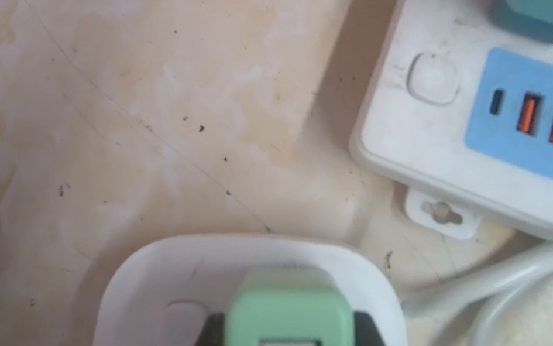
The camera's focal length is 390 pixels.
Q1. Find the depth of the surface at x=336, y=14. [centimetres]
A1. About 16.2cm.

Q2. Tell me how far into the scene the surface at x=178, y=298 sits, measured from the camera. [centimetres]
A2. It's roughly 13.1cm from the lens.

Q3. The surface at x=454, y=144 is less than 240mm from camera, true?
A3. Yes

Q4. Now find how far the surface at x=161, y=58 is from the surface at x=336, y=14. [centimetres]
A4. 7.8cm

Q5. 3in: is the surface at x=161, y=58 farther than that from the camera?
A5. Yes

